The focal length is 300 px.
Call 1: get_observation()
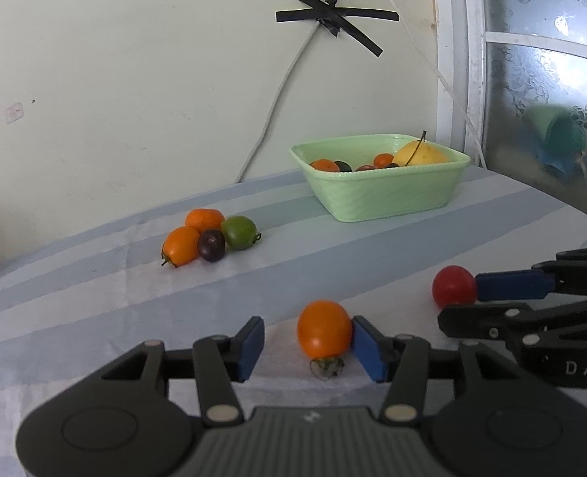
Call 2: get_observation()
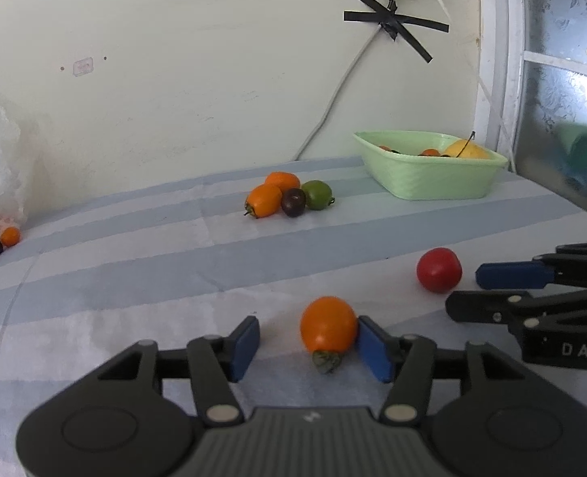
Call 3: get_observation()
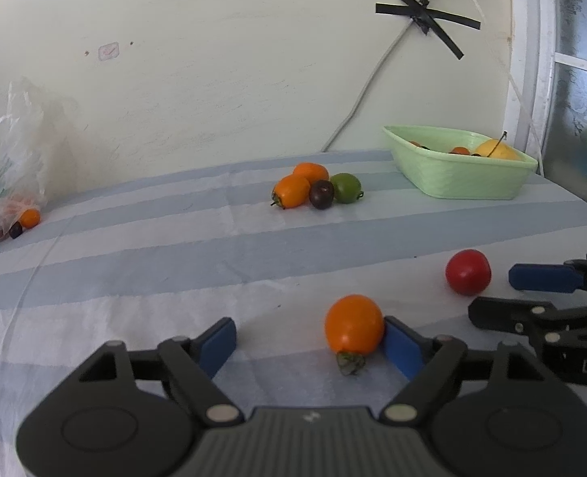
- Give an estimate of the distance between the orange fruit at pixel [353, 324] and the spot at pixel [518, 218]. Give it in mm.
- 250 mm.
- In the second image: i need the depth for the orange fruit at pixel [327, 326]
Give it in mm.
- 135 mm.
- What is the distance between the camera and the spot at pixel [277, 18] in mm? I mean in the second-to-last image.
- 367 mm.
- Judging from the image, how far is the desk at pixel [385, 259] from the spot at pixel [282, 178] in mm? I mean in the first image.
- 252 mm.
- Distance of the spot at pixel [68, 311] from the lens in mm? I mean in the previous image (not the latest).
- 178 mm.
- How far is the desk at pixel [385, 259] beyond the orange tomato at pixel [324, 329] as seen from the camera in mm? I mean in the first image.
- 90 mm.
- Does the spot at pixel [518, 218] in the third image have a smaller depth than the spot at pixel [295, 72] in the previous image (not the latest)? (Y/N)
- Y.
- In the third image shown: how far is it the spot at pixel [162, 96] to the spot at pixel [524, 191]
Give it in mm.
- 524 mm.
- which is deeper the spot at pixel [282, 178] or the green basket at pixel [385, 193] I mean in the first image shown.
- The spot at pixel [282, 178].
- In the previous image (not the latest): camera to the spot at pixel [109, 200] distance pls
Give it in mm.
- 388 mm.
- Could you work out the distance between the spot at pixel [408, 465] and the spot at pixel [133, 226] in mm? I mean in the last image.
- 301 mm.
